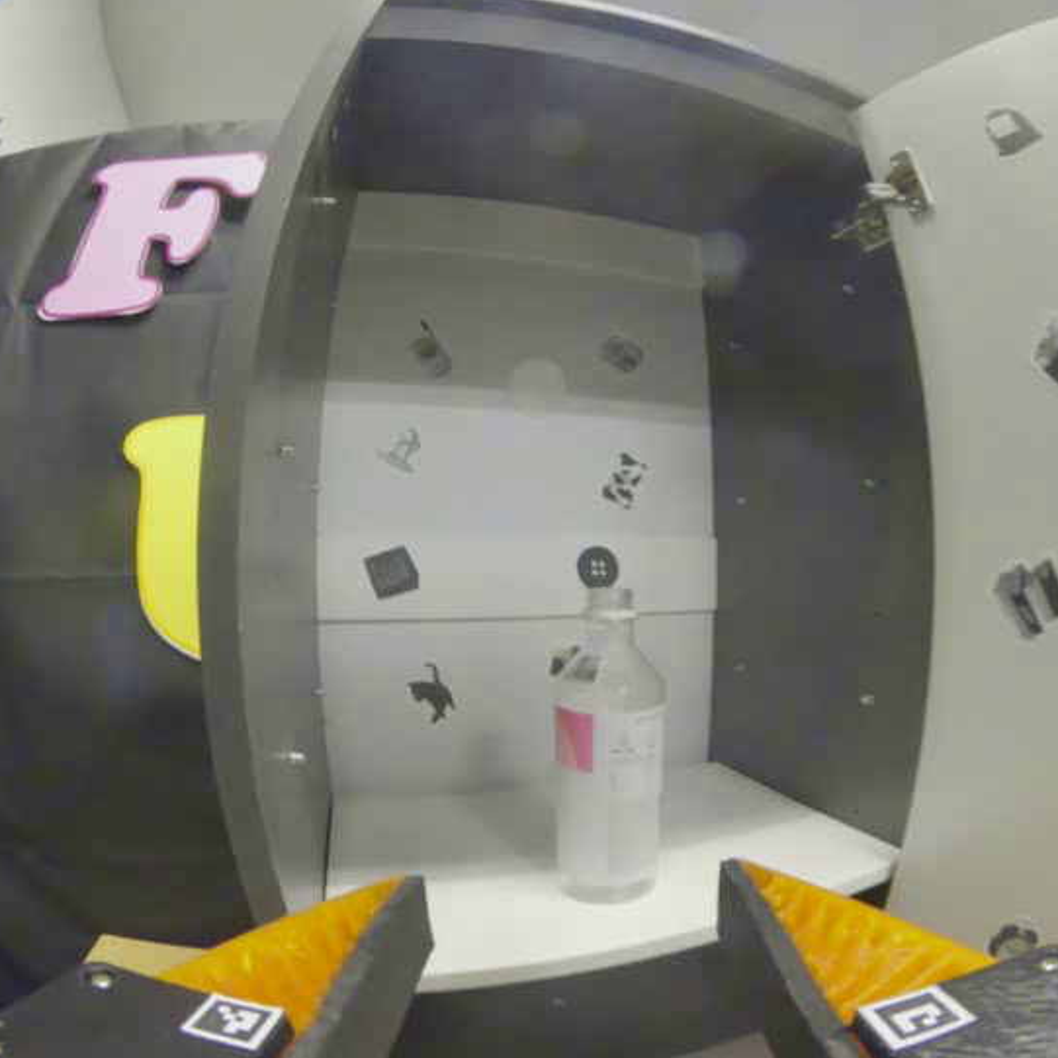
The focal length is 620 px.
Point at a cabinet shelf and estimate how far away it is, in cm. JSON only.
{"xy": [499, 890], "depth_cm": 10.6}
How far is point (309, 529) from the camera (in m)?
0.126
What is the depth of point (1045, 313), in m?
0.071
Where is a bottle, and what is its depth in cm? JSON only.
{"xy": [609, 765], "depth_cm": 9.6}
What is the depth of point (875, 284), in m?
0.110
